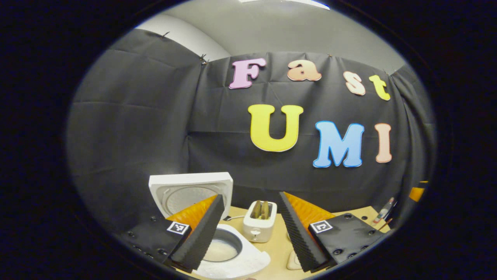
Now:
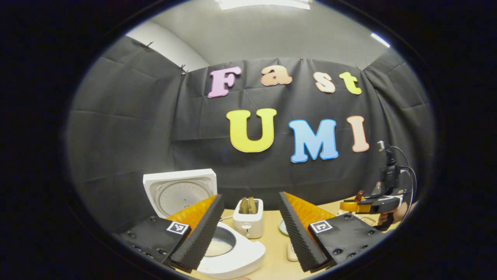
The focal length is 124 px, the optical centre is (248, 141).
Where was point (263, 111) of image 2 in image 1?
[288, 108]
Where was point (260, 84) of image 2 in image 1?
[286, 78]
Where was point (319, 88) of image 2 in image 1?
[349, 89]
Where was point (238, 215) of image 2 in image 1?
[249, 219]
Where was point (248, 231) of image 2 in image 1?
[255, 236]
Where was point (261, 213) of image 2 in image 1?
[273, 219]
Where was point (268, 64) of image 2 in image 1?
[295, 58]
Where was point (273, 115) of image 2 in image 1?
[300, 113]
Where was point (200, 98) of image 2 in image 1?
[220, 89]
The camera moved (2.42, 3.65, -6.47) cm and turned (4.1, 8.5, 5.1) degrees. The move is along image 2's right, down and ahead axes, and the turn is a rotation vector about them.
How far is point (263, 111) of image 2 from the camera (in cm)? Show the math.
Same point in image 1: (288, 108)
Lens distortion: too large to triangulate
Depth by eye ≈ 86.0 cm
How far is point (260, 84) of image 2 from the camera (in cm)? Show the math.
Same point in image 1: (286, 78)
Lens distortion: too large to triangulate
Depth by eye ≈ 89.5 cm
